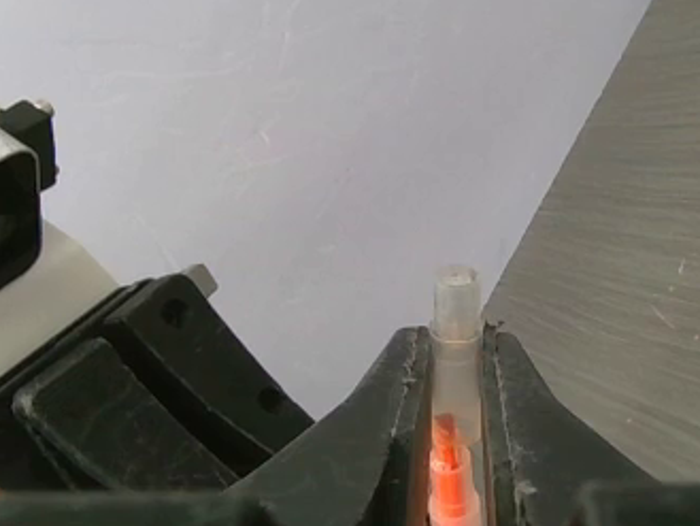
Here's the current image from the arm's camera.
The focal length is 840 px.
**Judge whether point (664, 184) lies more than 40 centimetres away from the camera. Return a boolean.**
true

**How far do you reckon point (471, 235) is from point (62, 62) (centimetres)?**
Straight line: 40.9 centimetres.

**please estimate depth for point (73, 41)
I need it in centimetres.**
73.1 centimetres, roughly.

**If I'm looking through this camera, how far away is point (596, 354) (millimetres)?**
Its depth is about 618 millimetres.

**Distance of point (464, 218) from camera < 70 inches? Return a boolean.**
true

